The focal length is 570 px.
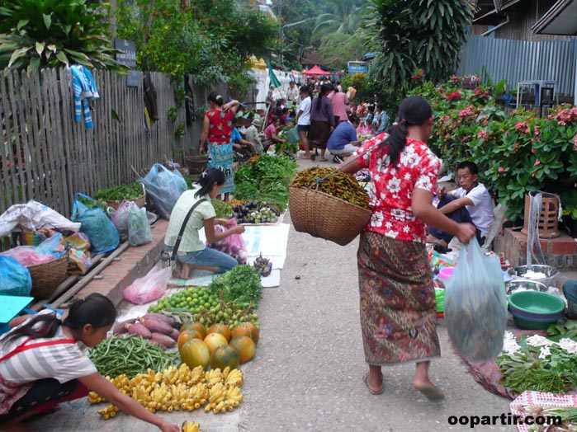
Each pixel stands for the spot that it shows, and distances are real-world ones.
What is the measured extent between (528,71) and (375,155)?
11292 millimetres

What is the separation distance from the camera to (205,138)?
29.8ft

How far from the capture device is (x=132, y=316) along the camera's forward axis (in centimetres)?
532

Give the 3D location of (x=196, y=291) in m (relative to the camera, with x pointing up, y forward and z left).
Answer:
(-0.72, 5.45, 0.88)

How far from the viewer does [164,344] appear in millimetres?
4641

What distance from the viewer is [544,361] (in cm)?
405

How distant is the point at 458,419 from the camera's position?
3637mm

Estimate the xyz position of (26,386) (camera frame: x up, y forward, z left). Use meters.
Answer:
(-0.96, 3.21, 1.48)

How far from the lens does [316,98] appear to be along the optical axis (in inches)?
563

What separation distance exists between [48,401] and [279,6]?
2084 inches

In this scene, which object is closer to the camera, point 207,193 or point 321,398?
point 321,398

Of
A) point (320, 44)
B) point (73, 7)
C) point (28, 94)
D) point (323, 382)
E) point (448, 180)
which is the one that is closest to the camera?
point (323, 382)

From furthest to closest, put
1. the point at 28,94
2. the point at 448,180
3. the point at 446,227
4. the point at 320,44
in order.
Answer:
the point at 320,44, the point at 448,180, the point at 28,94, the point at 446,227

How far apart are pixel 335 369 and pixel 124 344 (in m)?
1.62

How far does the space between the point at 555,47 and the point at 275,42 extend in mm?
11962

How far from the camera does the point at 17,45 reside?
7.21 meters

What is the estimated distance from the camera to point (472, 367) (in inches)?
167

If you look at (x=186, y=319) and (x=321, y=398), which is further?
(x=186, y=319)

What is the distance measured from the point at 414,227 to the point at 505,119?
4.40 metres

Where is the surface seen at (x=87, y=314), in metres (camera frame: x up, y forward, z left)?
(-0.55, 3.14, 1.11)

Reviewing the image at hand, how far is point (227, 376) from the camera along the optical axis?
4.08 metres

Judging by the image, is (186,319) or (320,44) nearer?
(186,319)

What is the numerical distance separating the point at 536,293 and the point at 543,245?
1.18 meters
